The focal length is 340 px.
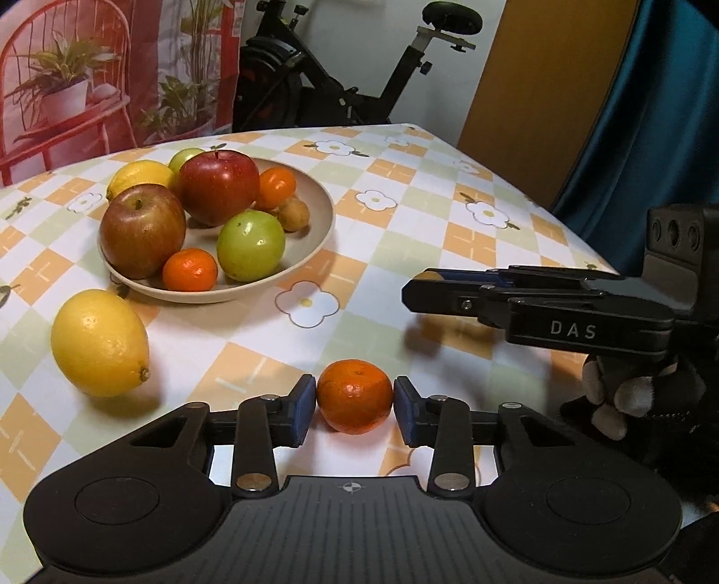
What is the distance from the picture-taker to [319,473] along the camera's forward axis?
154 mm

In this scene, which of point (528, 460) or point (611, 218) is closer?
point (528, 460)

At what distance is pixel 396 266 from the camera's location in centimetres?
27.3

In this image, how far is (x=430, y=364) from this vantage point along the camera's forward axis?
0.214 metres

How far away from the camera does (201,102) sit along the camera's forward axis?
94.6cm

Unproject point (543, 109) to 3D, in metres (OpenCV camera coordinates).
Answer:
(0.476, -0.484, 0.633)

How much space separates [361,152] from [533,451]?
1.441 ft

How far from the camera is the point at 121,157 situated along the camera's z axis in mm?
340

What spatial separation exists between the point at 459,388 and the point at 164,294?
194 mm

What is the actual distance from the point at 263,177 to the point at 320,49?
1.384 metres

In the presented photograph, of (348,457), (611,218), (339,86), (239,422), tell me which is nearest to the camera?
(239,422)

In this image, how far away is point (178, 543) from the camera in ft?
0.129

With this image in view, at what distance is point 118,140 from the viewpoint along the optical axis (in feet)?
2.321

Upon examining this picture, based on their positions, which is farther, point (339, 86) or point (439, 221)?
point (339, 86)

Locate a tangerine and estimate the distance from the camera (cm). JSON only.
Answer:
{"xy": [355, 402], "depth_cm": 14.3}

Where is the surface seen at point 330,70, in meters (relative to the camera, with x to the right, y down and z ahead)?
(-0.095, -1.048, 1.248)

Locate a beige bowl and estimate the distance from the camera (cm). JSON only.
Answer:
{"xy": [317, 205], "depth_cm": 28.6}

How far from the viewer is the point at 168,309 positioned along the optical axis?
20.3cm

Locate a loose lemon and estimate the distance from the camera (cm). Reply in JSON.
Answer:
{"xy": [99, 344], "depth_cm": 12.7}

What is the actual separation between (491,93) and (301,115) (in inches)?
32.22

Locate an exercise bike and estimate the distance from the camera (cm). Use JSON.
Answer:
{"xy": [351, 90], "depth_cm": 89.0}
